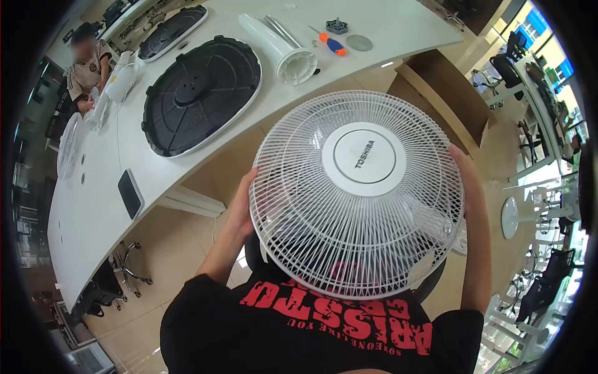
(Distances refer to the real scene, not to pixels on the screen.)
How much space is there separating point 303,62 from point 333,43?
142mm

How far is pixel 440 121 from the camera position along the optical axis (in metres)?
0.755

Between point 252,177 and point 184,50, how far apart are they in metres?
0.602

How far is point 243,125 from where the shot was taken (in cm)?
41.8

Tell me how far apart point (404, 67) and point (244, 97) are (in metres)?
0.815

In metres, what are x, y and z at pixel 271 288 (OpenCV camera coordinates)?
(-0.044, 0.151, 0.251)

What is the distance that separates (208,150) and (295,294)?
359mm

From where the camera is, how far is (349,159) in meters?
0.284

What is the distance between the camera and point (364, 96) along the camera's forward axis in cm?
35.5

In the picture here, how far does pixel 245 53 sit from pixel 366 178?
466 millimetres

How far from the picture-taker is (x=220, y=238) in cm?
33.9

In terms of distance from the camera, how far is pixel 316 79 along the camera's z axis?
0.426 meters

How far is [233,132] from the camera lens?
16.34 inches

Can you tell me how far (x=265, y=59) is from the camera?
0.444 meters

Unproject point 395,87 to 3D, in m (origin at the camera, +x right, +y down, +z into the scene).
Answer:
(0.536, -0.566, 0.893)

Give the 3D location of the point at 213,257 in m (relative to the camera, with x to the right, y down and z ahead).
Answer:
(-0.178, 0.145, 0.337)

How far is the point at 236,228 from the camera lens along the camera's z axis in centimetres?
34.5
